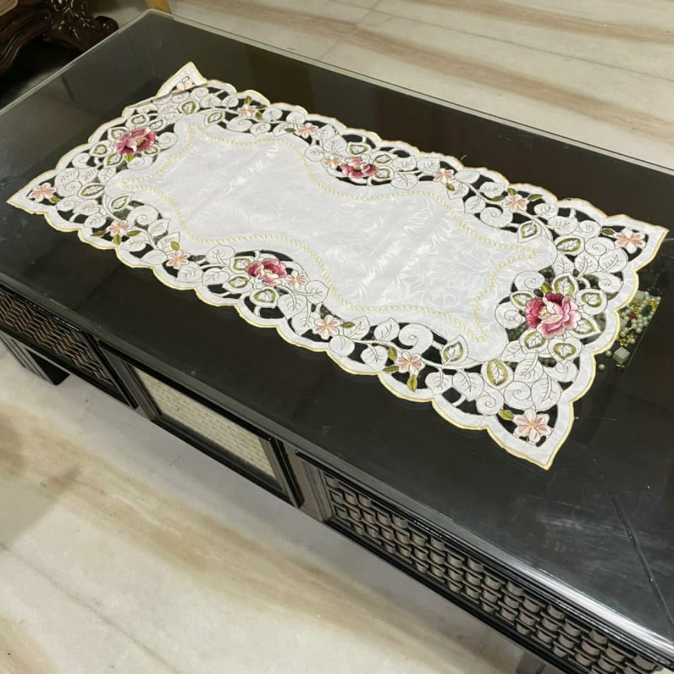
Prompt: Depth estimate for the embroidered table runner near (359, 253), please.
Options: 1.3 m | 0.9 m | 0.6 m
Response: 1.3 m

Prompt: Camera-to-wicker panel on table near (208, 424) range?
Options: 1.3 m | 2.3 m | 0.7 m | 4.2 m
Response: 1.3 m

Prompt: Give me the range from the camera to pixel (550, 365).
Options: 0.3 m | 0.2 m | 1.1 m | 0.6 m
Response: 1.1 m

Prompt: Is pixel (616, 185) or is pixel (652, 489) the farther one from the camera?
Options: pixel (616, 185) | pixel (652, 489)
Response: pixel (616, 185)

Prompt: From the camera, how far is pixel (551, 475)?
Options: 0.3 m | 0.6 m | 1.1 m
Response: 1.1 m

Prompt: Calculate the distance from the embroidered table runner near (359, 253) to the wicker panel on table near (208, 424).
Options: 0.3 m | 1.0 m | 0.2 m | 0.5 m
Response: 0.3 m

